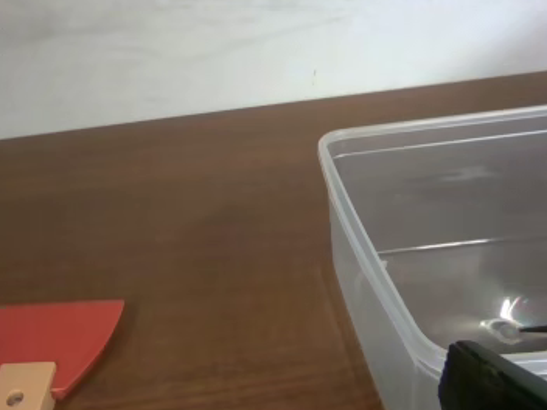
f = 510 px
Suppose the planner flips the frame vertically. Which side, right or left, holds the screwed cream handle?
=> Left
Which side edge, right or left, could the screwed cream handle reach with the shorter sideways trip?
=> Left
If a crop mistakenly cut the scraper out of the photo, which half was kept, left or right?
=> Right
